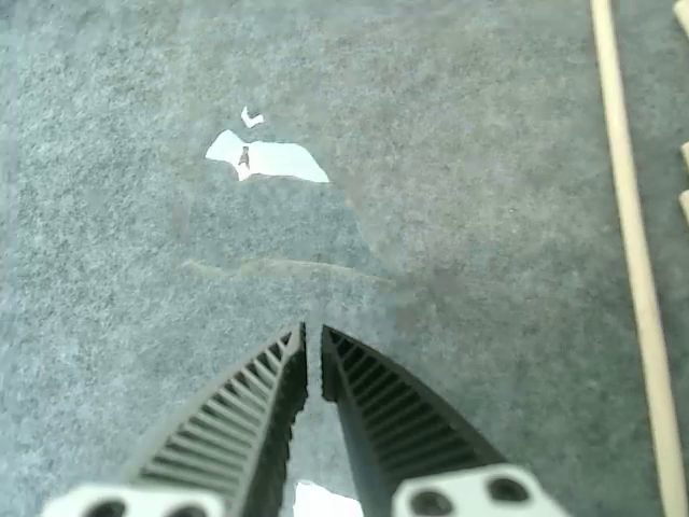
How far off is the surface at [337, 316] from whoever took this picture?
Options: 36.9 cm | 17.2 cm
17.2 cm
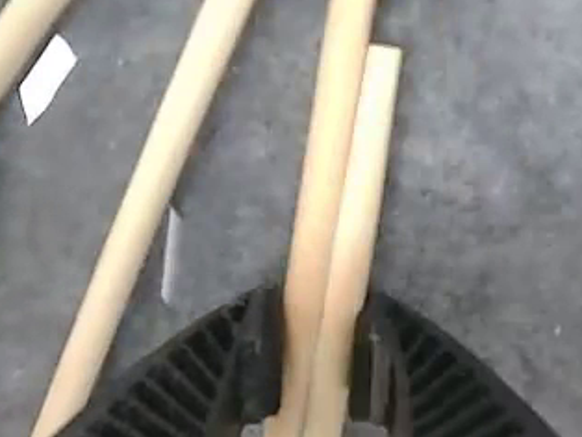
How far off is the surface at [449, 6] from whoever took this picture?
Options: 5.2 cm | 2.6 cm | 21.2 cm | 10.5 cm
10.5 cm
